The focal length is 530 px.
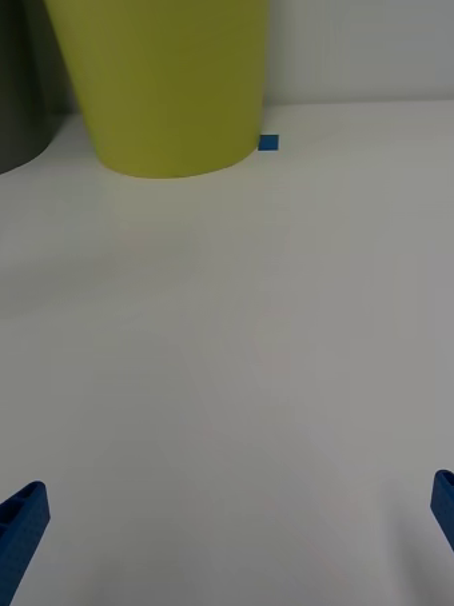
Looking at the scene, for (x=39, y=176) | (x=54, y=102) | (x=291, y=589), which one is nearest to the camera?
(x=291, y=589)

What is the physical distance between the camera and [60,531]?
0.205 metres

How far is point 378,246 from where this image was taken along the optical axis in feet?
1.174

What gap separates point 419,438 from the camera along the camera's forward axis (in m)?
0.230

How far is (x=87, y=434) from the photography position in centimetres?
24.3

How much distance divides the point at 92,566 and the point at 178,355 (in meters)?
0.117

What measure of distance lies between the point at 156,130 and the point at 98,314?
185 mm

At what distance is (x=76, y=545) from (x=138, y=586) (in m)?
0.031

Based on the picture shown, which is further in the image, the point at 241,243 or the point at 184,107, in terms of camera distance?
the point at 184,107

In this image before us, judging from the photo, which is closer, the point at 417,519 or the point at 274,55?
the point at 417,519

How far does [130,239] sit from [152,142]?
0.334 ft

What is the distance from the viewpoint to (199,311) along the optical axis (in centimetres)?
31.2

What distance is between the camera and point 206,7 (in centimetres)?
37.8

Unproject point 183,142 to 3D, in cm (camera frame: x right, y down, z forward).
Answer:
(-3.5, -13.0, 43.8)

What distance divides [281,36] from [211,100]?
0.594 ft

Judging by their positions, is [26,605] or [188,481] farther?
[188,481]

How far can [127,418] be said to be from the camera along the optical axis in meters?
0.249

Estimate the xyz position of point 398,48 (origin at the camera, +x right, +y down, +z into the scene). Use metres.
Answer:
(0.177, -0.261, 0.553)

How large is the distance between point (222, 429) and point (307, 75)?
45.6cm

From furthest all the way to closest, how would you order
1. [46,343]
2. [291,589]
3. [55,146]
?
[55,146] > [46,343] > [291,589]

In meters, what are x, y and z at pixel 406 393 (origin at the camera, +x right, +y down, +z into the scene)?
(0.088, 0.044, 0.252)

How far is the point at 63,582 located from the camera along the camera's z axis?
0.188m

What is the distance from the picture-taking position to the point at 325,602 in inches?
6.96
